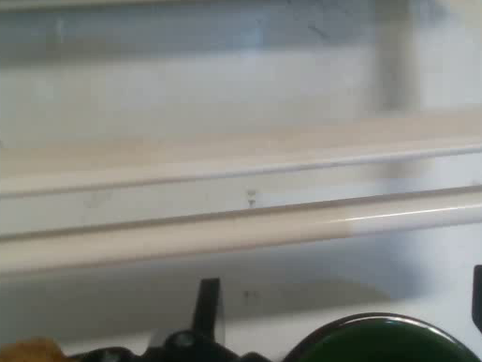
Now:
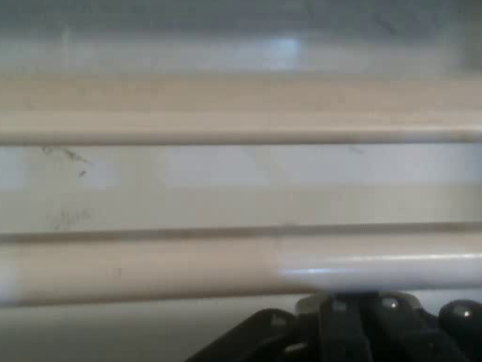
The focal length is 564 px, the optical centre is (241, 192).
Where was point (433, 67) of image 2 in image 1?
[355, 63]
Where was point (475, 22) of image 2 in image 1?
[388, 25]
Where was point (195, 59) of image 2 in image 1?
[177, 68]
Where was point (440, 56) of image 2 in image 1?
[360, 55]
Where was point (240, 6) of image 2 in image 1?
[208, 24]
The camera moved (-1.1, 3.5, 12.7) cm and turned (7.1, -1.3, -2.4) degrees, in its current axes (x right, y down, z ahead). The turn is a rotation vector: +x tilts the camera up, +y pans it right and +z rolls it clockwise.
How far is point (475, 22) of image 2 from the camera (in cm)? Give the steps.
In image 1: (388, 25)
Lens distortion: small
Without the rotation = (388, 25) rotated by (-7.1, 1.3, 2.4) degrees = (403, 104)
Shift in y = 104 - 22 = 82 px
Pixels from centre = 104 - 192 = -88 px
Depth = (focal length * move down - pixels from centre * move ahead) / shift = (564 * 3.5 - (-88) * 12.7) / 82 = (1974 - (-1117.6)) / 82 = 3091.6 / 82 = 37.7 cm
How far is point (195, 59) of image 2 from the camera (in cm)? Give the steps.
In image 1: (177, 68)
Lens distortion: small
Without the rotation = (177, 68) rotated by (-7.1, 1.3, 2.4) degrees = (195, 138)
Shift in y = 138 - 59 = 79 px
Pixels from centre = 138 - 192 = -54 px
Depth = (focal length * move down - pixels from centre * move ahead) / shift = (564 * 3.5 - (-54) * 12.7) / 79 = (1974 - (-685.8)) / 79 = 2659.8 / 79 = 33.7 cm
